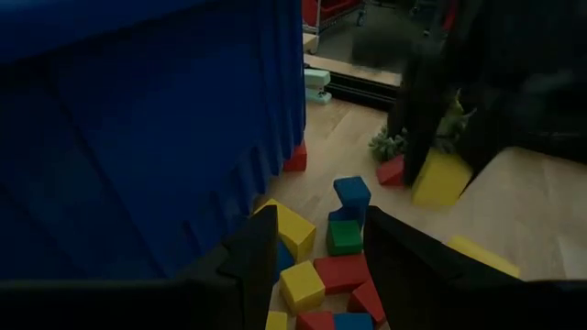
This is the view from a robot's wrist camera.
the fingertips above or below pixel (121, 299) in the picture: above
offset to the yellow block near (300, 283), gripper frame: 0.7 centimeters left; 12.2 centimeters down; 10.5 centimeters forward
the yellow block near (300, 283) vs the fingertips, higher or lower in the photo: lower
